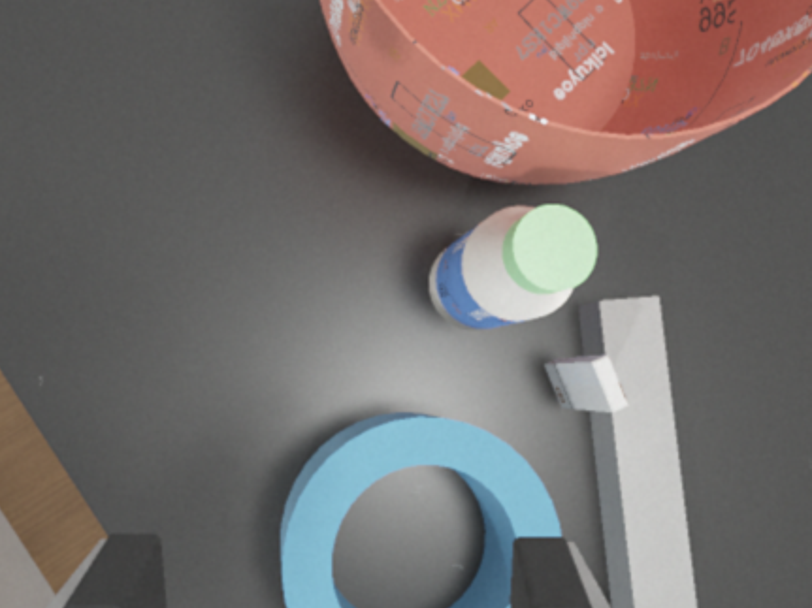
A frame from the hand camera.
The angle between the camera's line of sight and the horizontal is 78 deg.
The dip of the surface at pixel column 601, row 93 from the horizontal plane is 0 deg.
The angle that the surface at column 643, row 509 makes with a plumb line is 90 deg.
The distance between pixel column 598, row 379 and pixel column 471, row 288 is 0.068 metres.
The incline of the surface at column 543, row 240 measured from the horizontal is 0 deg.
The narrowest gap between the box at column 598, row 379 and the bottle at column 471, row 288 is 0.029 metres.
